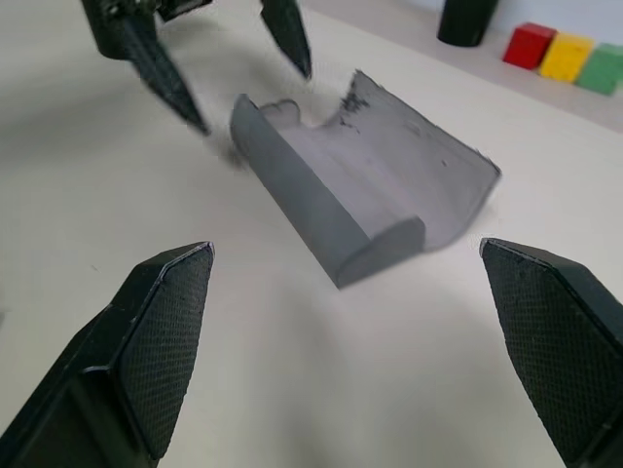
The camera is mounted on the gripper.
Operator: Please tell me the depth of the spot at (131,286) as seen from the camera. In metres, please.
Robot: 0.070 metres
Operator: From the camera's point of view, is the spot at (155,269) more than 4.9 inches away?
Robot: no
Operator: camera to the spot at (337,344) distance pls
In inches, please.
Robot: 6.8 inches
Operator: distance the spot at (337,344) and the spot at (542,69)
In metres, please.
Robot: 0.458 metres
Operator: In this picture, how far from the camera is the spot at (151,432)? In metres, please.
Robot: 0.064 metres
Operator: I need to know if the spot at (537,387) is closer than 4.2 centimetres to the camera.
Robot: no
